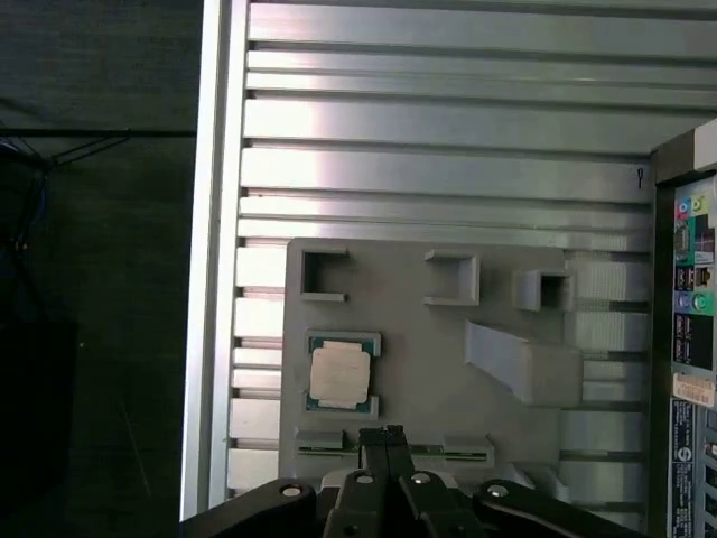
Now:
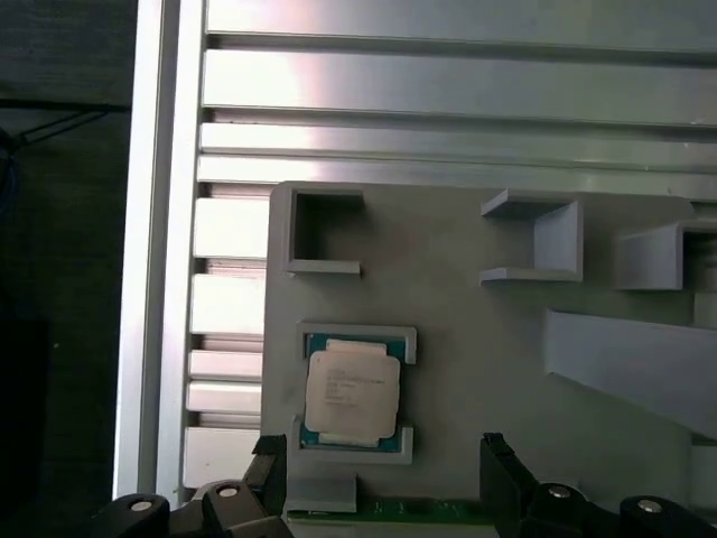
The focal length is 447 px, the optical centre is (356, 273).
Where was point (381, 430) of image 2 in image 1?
[358, 398]
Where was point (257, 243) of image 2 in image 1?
[277, 277]
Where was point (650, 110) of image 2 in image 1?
[538, 189]
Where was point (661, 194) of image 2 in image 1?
[545, 245]
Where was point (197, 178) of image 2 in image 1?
[237, 234]
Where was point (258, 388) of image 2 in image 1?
[278, 372]
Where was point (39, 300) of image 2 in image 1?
[67, 304]
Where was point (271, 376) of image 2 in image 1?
[288, 364]
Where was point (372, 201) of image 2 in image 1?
[353, 252]
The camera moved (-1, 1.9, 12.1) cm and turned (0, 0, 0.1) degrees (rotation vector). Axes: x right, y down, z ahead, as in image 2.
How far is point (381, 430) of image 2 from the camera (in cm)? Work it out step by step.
Match in image 1: (358, 398)
Lens distortion: small
Corrected for the turn = (358, 398) rotated by (0, 0, -0.1) degrees = (358, 398)
Disparity in y = 398 - 430 = -32 px
Pixels from centre = 398 - 273 = 125 px
Depth = (focal length × move down - pixels from centre × move ahead) / disparity = (447 × 1.9 - 125 × 12.1) / (-32) = (849.3 - 1512.5) / (-32) = -663.2 / (-32) = 20.7 cm
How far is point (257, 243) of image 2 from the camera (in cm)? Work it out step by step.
Match in image 1: (277, 277)
Lens distortion: small
Corrected for the turn = (277, 277) rotated by (0, 0, -0.1) degrees = (277, 277)
Disparity in y = 277 - 243 = 34 px
Pixels from centre = 277 - 273 = 4 px
Depth = (focal length × move down - pixels from centre × move ahead) / disparity = (447 × 1.9 - 4 × 12.1) / 34 = (849.3 - 48.4) / 34 = 800.9 / 34 = 23.6 cm
